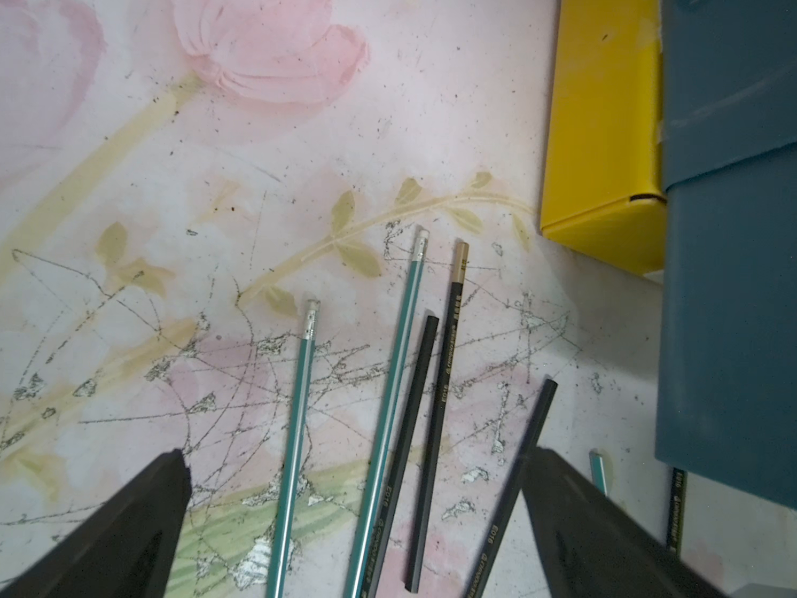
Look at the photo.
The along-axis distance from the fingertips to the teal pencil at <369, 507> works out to 2 inches.
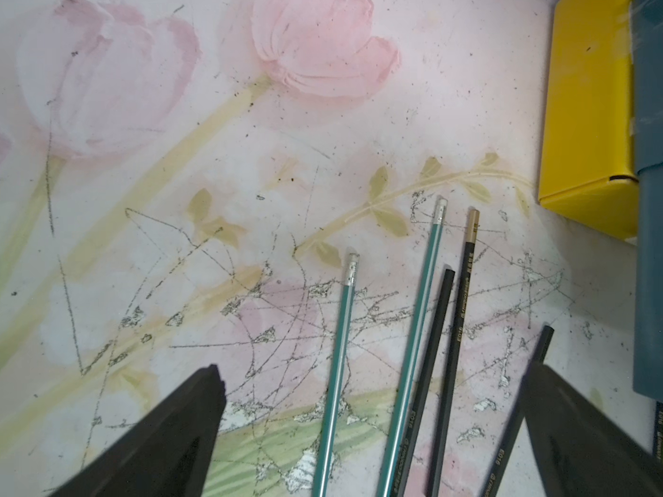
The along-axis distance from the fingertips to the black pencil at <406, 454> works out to 2 inches.
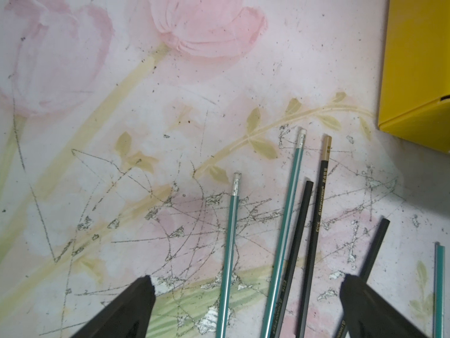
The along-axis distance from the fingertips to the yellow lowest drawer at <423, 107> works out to 5 inches.
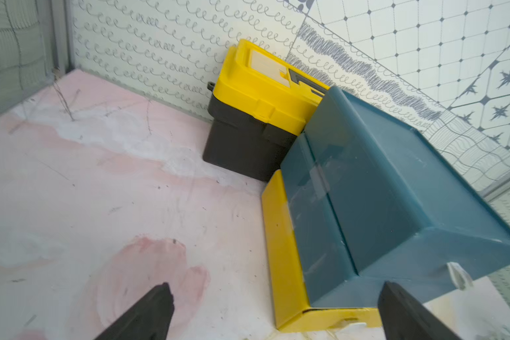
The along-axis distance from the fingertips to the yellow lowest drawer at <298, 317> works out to 4 inches.
